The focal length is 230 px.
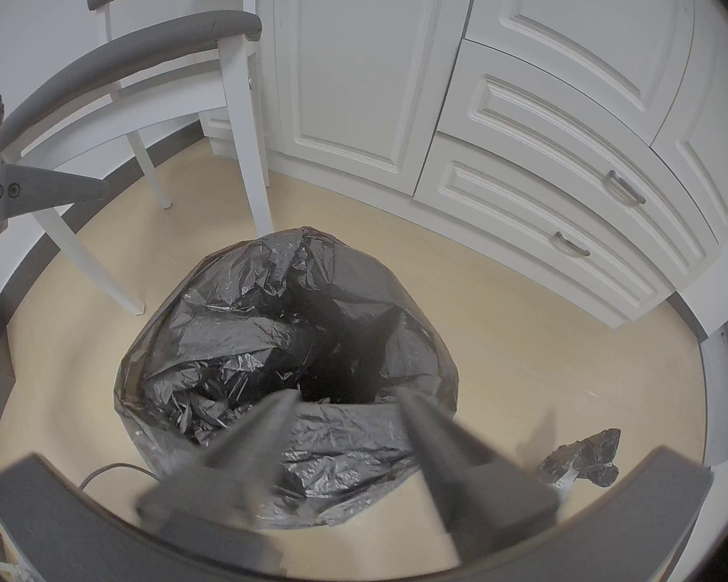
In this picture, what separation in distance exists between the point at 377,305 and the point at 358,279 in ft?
0.09

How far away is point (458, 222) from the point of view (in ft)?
1.81

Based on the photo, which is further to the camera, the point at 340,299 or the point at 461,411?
the point at 461,411

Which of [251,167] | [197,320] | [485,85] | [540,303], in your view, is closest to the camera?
[197,320]

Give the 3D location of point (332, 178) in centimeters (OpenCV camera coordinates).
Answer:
(-8.8, -32.2, 60.6)

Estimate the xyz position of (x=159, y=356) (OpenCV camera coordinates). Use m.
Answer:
(-0.162, 0.056, 0.138)

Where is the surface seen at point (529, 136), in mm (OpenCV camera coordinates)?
(310, -273, 314)

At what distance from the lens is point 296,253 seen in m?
0.20

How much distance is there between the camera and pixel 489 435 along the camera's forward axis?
363 mm

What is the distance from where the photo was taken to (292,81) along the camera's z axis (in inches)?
15.40

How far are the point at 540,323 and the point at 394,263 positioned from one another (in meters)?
0.41

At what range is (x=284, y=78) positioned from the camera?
387mm

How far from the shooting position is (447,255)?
1.885 ft

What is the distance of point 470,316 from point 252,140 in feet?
1.68

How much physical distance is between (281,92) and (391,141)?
0.31m

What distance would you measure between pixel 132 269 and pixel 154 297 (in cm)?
13.8

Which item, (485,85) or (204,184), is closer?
(485,85)

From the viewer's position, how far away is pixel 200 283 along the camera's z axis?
16.8 cm

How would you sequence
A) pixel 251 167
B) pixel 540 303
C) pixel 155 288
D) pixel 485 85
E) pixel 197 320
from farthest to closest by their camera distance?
pixel 540 303
pixel 155 288
pixel 485 85
pixel 251 167
pixel 197 320

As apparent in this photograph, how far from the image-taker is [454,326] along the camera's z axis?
1.550 ft

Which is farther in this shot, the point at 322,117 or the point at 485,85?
the point at 322,117

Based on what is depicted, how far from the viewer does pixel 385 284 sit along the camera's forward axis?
19.7 centimetres

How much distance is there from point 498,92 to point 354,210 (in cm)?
44.0
